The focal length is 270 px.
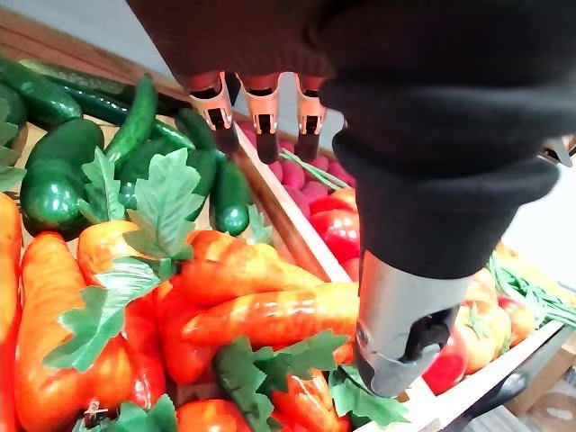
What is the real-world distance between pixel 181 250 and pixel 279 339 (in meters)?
0.078

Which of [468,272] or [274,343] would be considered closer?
[468,272]

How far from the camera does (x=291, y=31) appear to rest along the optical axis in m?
0.060

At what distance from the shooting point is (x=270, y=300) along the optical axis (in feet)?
0.554

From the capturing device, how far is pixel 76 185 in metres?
0.199

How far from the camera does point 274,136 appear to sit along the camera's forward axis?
0.165 meters

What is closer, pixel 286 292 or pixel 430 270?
pixel 430 270

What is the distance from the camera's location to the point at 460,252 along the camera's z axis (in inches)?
2.66

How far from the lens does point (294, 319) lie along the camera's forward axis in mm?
167

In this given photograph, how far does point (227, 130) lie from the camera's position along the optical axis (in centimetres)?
14.4

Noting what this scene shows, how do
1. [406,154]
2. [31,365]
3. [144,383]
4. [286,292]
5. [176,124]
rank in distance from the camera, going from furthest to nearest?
[176,124]
[286,292]
[144,383]
[31,365]
[406,154]

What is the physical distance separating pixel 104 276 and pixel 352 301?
0.491 feet

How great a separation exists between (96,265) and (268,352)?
0.117 meters

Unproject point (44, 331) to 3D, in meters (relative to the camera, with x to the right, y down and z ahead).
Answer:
(-0.109, 0.046, 0.117)

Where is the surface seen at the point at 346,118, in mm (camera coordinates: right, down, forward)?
(12, -24, 62)

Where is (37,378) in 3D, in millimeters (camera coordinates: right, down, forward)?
(-101, 60, 105)

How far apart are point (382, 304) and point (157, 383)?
132 millimetres

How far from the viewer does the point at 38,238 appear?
174mm

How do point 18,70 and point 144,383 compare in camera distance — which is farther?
point 18,70

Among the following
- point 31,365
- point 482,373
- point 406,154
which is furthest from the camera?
point 482,373

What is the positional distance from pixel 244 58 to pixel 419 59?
48mm

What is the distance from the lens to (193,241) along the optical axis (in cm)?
16.2

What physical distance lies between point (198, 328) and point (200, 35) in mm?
139
